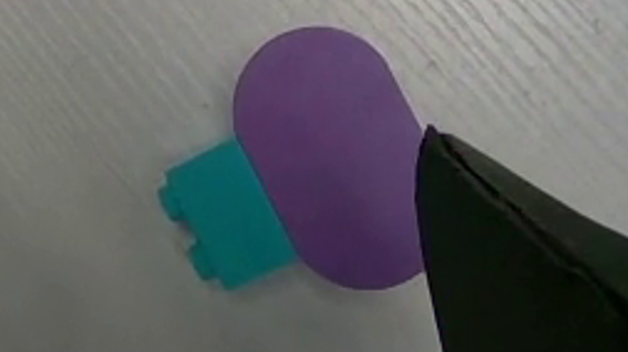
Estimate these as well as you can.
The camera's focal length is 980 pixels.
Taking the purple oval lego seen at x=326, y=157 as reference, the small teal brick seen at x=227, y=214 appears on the left side in the photo.
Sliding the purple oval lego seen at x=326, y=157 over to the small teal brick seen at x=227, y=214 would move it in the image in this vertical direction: down.
